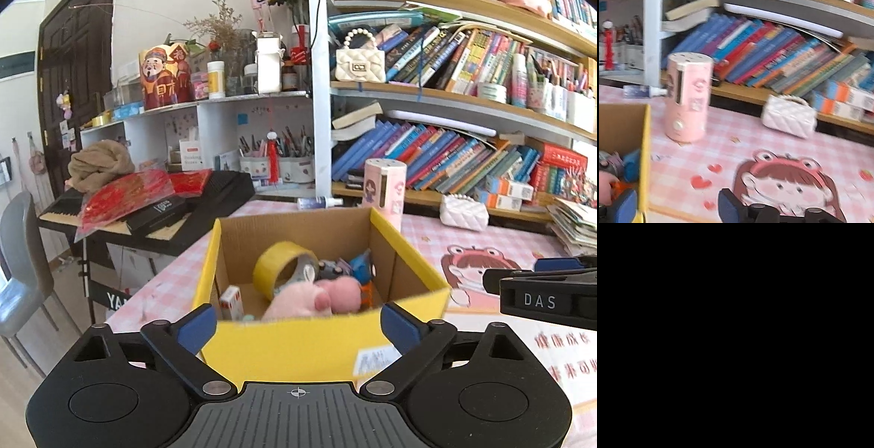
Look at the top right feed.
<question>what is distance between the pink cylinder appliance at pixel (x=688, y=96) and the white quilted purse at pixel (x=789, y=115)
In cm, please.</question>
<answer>24.0cm</answer>
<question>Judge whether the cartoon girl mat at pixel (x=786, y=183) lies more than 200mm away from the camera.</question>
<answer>Yes</answer>
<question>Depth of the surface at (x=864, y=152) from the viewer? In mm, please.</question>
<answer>600mm</answer>
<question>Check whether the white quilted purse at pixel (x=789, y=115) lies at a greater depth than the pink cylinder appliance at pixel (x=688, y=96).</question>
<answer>Yes</answer>
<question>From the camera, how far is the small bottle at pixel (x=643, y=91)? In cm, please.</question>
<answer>64.8cm</answer>
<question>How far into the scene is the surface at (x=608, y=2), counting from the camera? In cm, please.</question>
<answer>90.6cm</answer>
